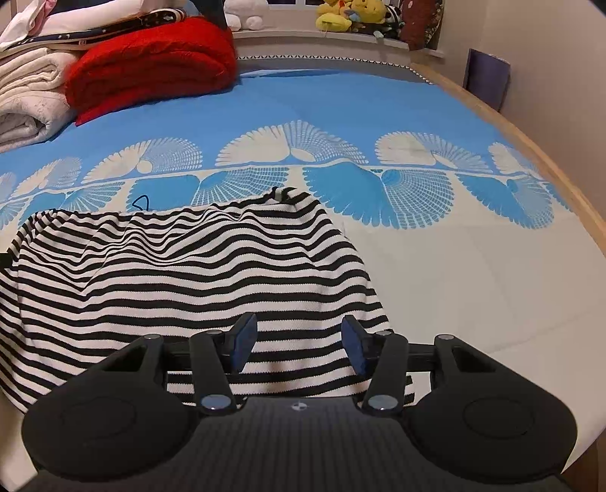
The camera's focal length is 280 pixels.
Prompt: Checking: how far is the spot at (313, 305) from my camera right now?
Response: around 242 mm

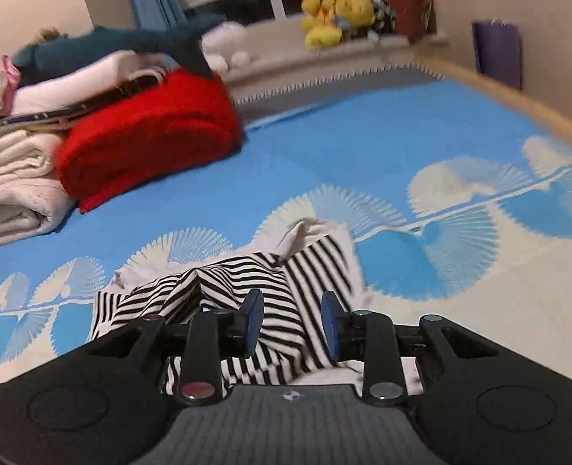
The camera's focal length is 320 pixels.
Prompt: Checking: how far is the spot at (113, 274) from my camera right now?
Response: around 612 mm

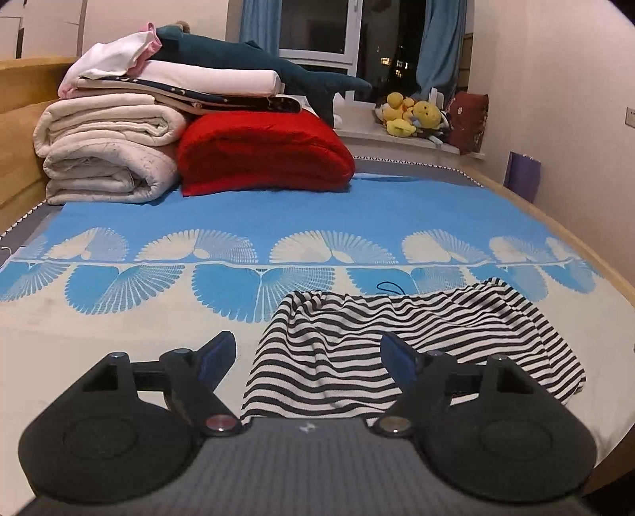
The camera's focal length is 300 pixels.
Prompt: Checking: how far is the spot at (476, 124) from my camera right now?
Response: around 1343 mm

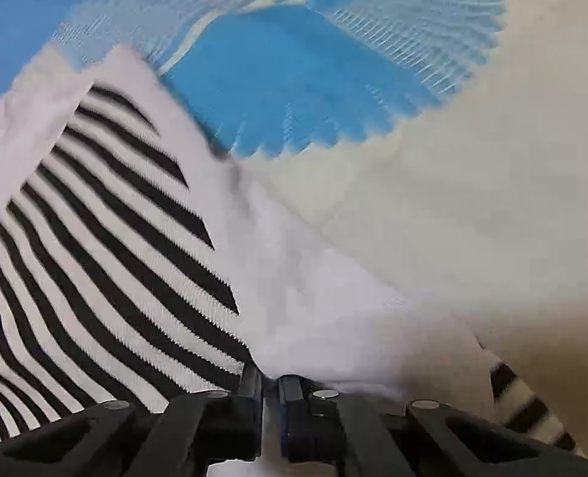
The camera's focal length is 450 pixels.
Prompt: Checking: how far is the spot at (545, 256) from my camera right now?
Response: around 168 mm

